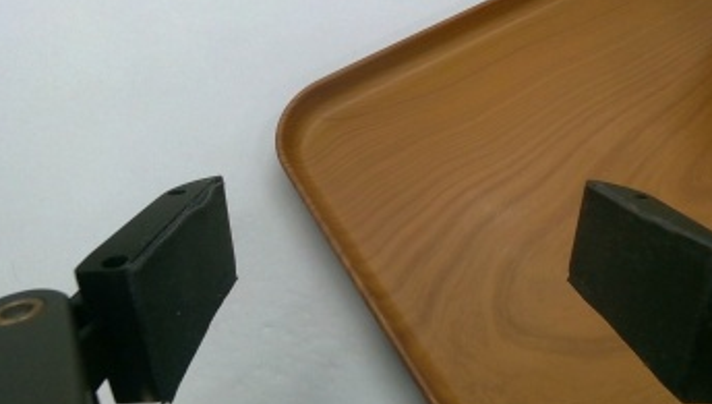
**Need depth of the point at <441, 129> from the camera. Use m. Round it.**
Roughly 0.20 metres.

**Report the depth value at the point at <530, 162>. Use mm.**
183 millimetres.

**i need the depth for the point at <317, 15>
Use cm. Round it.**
It's about 24 centimetres away.

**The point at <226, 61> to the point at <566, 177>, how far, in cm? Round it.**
17 centimetres or so.

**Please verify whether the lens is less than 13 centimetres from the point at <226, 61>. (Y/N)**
N

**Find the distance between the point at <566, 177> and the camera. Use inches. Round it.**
It's about 7 inches away.

